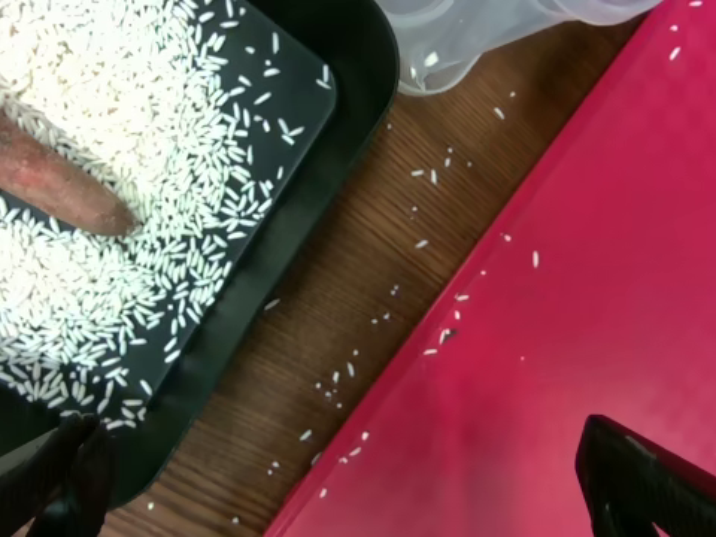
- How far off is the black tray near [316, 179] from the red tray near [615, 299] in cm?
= 16.6
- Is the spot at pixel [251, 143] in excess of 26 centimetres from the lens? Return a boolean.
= False
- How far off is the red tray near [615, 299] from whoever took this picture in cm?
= 24.4
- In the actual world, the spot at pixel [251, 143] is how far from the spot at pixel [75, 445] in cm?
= 12.7
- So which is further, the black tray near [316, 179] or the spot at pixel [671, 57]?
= spot at pixel [671, 57]
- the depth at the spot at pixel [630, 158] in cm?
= 23.6
